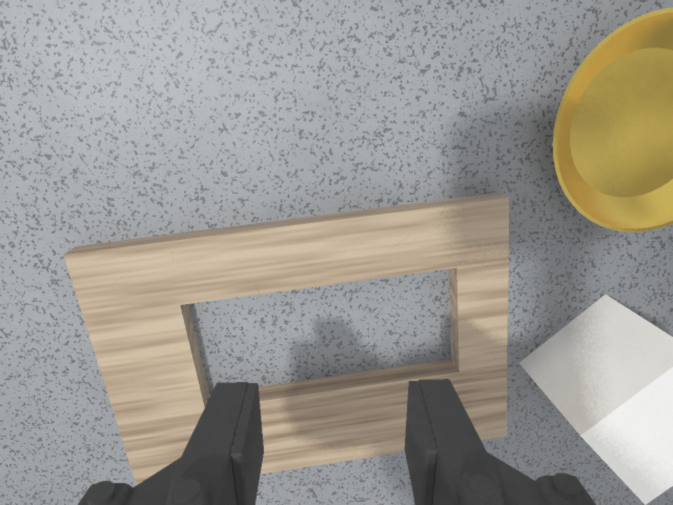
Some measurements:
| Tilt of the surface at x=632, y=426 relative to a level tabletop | 0 degrees |
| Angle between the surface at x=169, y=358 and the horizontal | 0 degrees |
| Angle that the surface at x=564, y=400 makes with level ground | 90 degrees |
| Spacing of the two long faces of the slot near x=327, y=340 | 0.048 metres |
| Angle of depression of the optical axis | 71 degrees |
